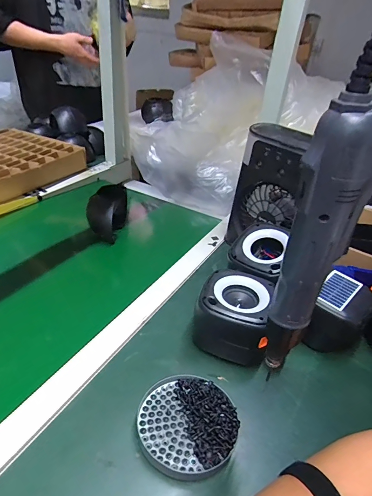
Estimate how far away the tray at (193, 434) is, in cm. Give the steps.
Endpoints: (187, 375), (187, 481)
Actual size ≈ 12.3 cm
Size in pixels = 481 - 375 = 106 px
Focal length ≈ 330 px
Depth = focal length · actual size / size in pixels = 330 · 12.3 / 106 = 38.3 cm
